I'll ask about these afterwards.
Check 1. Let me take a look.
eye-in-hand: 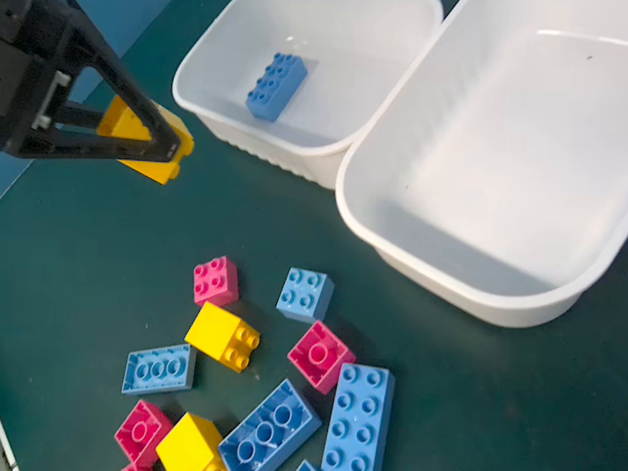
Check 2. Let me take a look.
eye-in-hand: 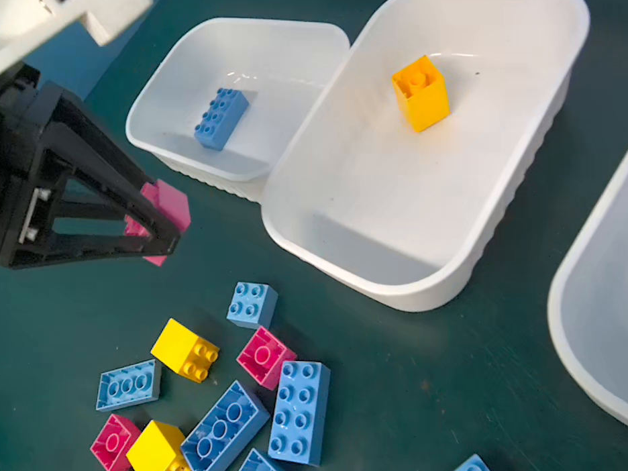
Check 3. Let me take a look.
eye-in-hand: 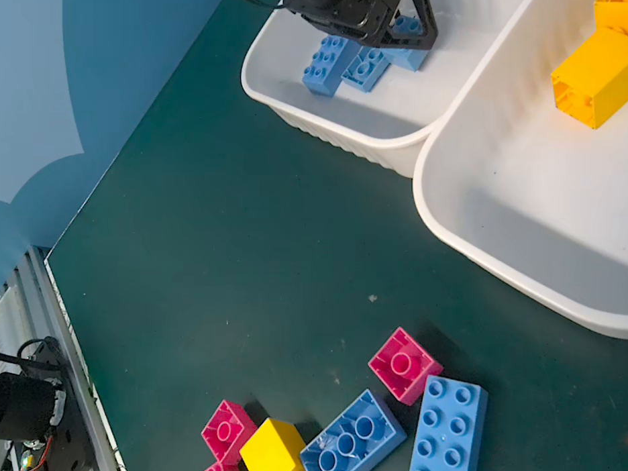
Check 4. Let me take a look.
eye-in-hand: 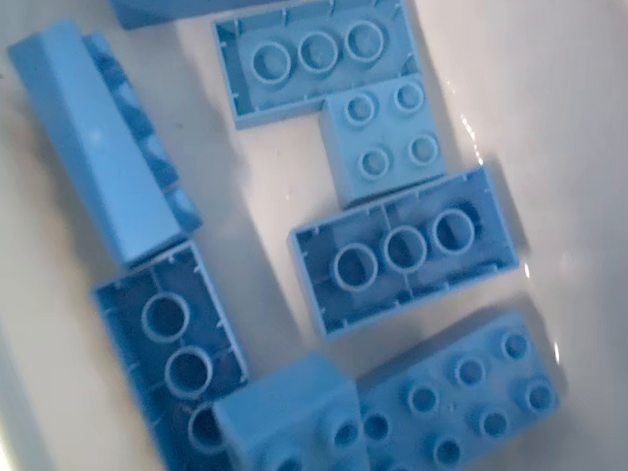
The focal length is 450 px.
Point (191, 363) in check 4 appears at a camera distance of 124 millimetres.
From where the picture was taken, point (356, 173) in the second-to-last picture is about 400 millimetres away.
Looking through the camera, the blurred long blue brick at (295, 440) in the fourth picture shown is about 103 millimetres away.
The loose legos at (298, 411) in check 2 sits 307 millimetres from the camera.
